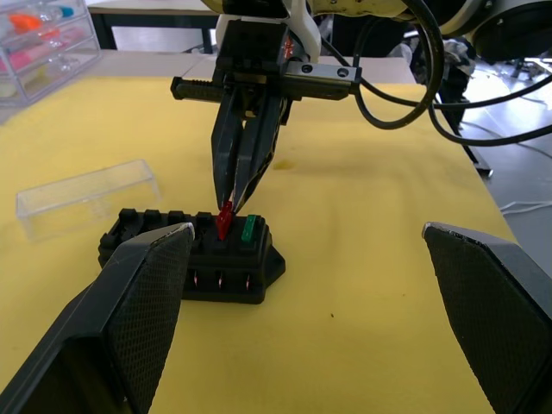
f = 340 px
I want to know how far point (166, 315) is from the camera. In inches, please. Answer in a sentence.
Seen from the camera, point (166, 315) lies at a depth of 3.1 in.

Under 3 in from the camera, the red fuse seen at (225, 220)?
No.

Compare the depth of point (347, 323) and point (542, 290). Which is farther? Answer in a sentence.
Checking point (347, 323) against point (542, 290), the farther from the camera turns out to be point (347, 323).

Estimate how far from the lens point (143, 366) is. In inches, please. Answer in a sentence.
The distance from the camera to point (143, 366) is 2.7 in.

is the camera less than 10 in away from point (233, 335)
Yes.

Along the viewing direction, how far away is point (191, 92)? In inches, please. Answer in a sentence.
From the viewpoint of this photo, point (191, 92) is 9.6 in away.

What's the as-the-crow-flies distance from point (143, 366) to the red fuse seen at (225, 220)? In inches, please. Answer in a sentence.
The vector from point (143, 366) to the red fuse seen at (225, 220) has a length of 4.5 in.

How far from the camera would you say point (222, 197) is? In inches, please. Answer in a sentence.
The scene depth at point (222, 197) is 7.3 in.

